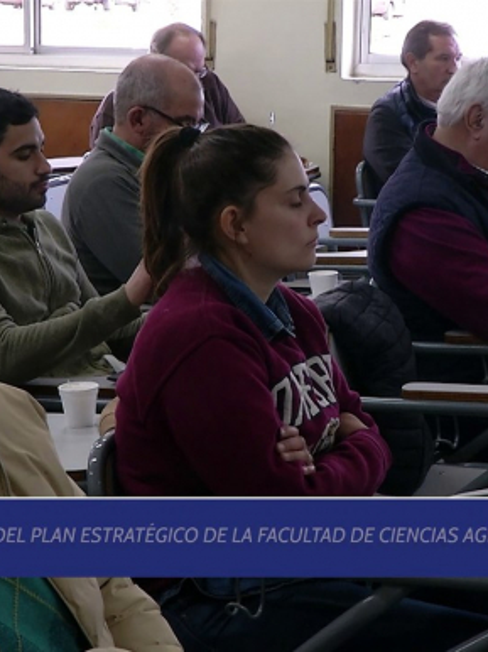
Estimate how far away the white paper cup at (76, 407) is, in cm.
250.0
